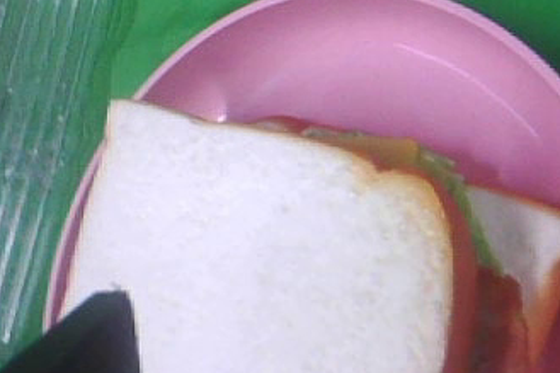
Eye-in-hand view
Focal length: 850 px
| the sandwich at 344,304 depth along approach from fingertips | 3.6 inches |
| remaining stroke from the jaw tips to the plate at 375,57 | 6.9 inches |
